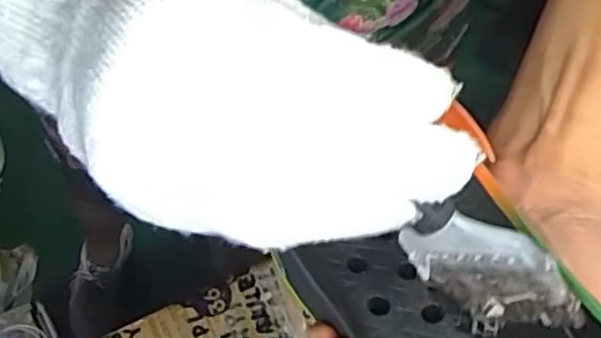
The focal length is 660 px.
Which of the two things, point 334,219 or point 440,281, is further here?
point 440,281

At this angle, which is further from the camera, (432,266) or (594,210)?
(594,210)

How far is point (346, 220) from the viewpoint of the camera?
0.662ft

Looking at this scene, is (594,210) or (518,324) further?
(594,210)

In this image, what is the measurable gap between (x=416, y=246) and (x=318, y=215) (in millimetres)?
55

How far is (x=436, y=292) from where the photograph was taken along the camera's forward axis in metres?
0.243

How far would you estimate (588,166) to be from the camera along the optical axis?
27.7cm

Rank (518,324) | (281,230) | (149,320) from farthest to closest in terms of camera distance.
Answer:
(149,320)
(518,324)
(281,230)

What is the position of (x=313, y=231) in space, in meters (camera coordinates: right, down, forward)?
(0.003, 0.019, 0.197)

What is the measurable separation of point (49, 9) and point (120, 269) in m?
1.077

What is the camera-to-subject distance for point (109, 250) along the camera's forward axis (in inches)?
46.68

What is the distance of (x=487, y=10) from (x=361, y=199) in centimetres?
23.6

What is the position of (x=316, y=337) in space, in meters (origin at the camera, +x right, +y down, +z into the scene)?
(0.005, 0.060, 0.233)

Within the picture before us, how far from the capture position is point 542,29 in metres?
0.316

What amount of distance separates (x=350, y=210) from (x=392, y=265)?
57 millimetres

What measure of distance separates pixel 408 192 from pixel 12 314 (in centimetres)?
47.4

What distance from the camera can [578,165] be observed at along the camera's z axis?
278mm

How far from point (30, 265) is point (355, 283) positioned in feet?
1.442

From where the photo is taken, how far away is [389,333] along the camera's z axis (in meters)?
0.234

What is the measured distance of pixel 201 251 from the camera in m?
1.326

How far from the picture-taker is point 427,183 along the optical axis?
20.7cm

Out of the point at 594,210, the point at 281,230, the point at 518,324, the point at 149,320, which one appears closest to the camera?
the point at 281,230

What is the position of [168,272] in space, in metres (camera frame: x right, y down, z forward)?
(-0.266, 0.210, 1.285)
